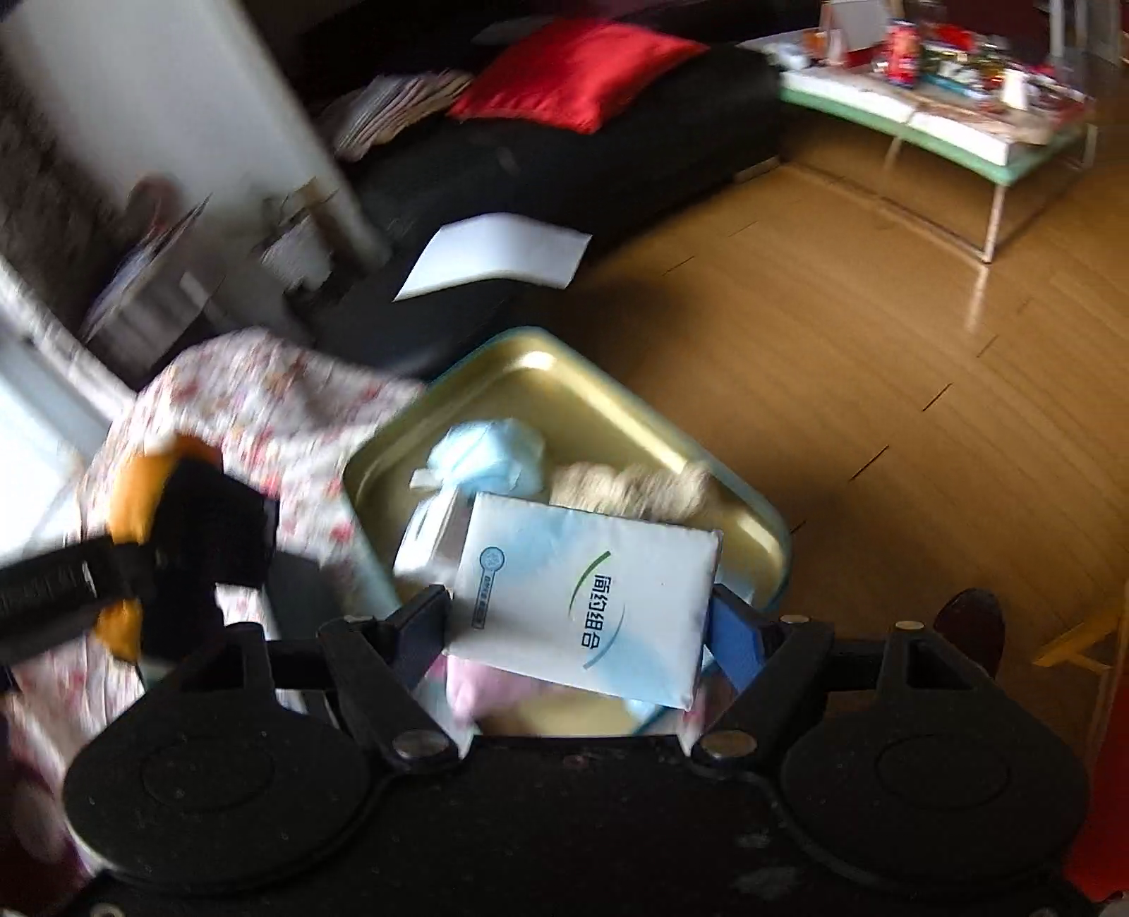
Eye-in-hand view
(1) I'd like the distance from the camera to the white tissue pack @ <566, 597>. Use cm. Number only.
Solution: 12.7
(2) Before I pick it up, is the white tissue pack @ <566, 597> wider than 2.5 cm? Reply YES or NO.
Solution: YES
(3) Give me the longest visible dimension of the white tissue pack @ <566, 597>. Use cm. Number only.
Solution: 6.4
